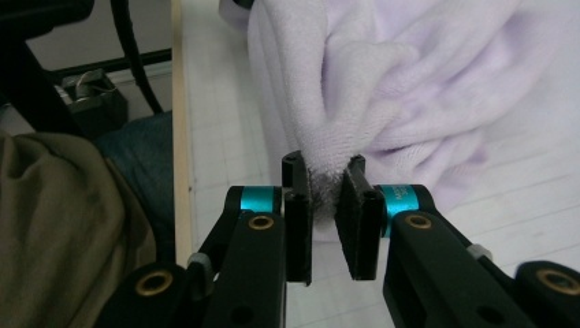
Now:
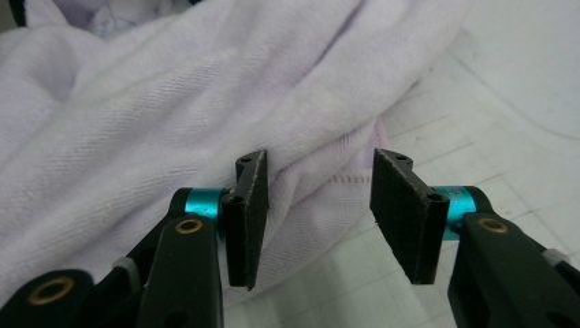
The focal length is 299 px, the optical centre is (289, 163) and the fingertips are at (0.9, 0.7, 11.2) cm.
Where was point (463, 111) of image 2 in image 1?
[539, 129]
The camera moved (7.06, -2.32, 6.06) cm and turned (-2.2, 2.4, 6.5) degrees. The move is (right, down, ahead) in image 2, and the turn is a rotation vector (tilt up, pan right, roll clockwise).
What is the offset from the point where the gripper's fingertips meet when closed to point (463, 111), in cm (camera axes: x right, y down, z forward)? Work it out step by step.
Same point in image 1: (539, 129)
Lens distortion: small
With the camera's turn undone = (539, 129) rotated by (2.2, -2.4, -6.5) degrees = (514, 92)
Parallax in x = 514 - 463 = 51 px
Pixels from centre = 514 - 289 = 225 px
Depth = (focal length * move right - pixels from centre * move ahead) / parallax = (299 * 7.06 - 225 * 6.06) / 51 = (2110.94 - 1363.5) / 51 = 747.44 / 51 = 14.7 cm
Right of the camera = (x - centre x) * depth / focal length = (463 - 289) * 14.7 / 299 = 8.6 cm
Down from the camera = (y - centre y) * depth / focal length = (111 - 163) * 14.7 / 299 = -2.6 cm
From the fingertips = (right, down, depth) - fingertips = (8.6, -2.6, 14.7) - (0.9, 0.7, 11.2) = (7.7, -3.3, 3.5) cm
Between the fingers? no
